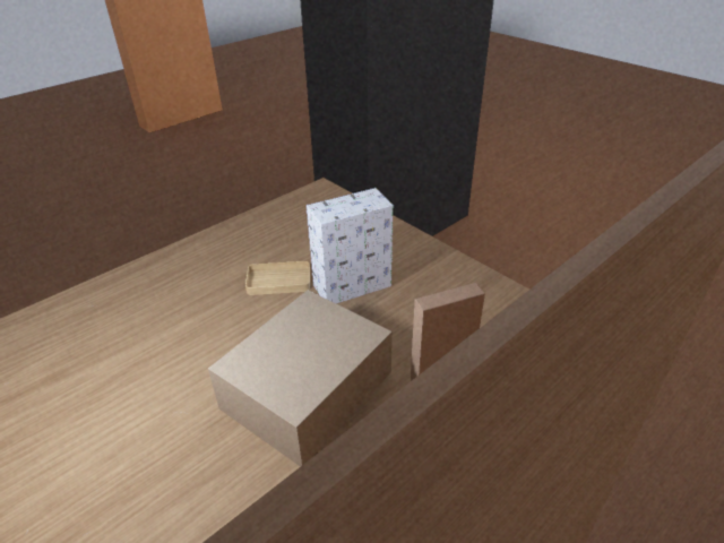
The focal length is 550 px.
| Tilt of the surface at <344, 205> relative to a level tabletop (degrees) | 0 deg |
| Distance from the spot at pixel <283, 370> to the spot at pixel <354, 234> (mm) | 305 millimeters |
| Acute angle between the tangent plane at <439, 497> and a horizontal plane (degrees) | 90 deg |
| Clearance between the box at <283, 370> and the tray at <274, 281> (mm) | 113 millimeters |
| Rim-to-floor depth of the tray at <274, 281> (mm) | 17 millimeters |
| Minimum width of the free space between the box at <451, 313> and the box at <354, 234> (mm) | 234 millimeters |
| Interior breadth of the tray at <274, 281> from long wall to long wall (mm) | 77 millimeters |
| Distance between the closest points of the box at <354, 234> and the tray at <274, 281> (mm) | 8 millimeters |
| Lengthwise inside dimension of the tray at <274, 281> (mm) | 127 millimeters |
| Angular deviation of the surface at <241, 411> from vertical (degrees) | 0 deg |
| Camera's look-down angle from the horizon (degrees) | 38 deg |
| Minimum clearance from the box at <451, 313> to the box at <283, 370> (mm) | 35 millimeters |
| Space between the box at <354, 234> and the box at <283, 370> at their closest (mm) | 69 millimeters |
